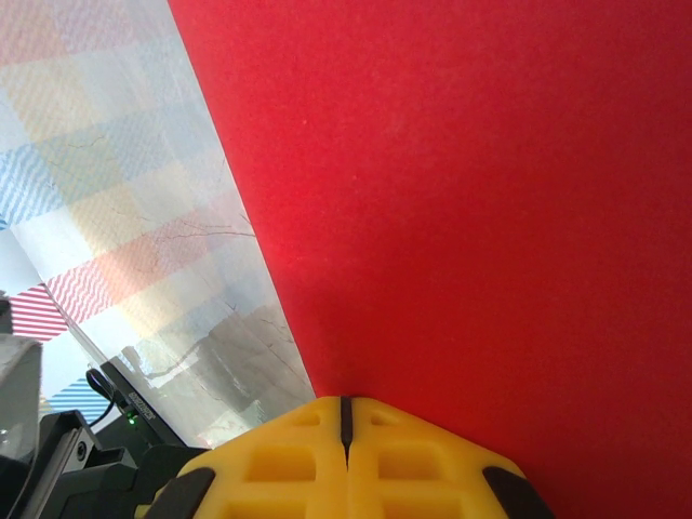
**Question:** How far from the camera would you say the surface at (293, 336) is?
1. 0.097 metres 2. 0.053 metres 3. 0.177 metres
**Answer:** 1

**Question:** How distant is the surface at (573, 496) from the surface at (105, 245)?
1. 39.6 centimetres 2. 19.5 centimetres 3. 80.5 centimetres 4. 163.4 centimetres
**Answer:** 2

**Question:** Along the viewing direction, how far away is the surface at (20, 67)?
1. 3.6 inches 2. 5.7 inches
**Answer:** 2

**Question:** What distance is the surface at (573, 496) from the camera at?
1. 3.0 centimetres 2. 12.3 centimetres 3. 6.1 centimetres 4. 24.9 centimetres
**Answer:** 3

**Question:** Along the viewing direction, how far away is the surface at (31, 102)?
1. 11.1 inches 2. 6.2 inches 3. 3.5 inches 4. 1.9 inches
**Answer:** 2

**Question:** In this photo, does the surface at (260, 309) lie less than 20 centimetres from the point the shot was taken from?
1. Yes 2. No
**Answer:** 1

